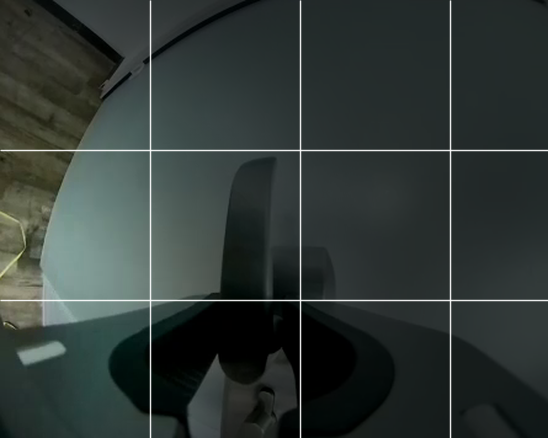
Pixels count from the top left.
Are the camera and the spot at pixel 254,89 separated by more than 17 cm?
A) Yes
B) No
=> A) Yes
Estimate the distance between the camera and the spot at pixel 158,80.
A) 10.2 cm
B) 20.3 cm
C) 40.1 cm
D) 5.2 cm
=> C) 40.1 cm
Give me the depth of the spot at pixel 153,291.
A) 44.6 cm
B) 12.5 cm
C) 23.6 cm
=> C) 23.6 cm
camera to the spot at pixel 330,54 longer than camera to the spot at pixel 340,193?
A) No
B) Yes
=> B) Yes
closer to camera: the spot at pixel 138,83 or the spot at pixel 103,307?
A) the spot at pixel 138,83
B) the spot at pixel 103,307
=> B) the spot at pixel 103,307
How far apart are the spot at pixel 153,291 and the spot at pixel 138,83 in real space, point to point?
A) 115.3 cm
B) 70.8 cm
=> B) 70.8 cm
